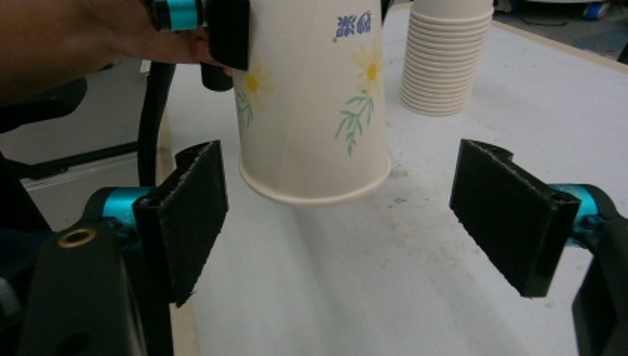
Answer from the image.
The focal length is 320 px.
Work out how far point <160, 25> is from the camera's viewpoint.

10.3 centimeters

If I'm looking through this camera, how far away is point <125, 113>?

154.8 centimeters

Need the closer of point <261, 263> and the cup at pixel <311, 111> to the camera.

the cup at pixel <311, 111>

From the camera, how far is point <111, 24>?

21.5 centimeters

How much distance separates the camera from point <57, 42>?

23.0 centimeters

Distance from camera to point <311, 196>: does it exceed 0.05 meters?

yes

